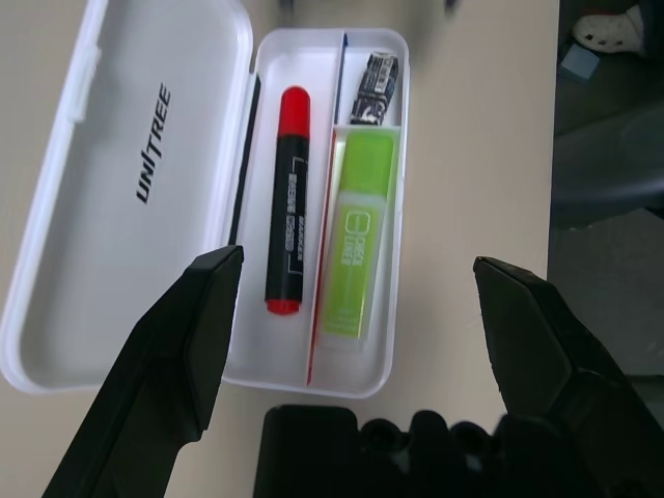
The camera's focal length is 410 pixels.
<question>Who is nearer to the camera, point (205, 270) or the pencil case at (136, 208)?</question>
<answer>Point (205, 270)</answer>
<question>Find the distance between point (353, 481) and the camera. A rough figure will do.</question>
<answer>About 6 cm</answer>
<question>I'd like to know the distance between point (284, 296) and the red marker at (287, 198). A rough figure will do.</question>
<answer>About 5 cm</answer>
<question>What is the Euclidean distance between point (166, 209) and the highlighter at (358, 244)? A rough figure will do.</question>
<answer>About 9 cm</answer>
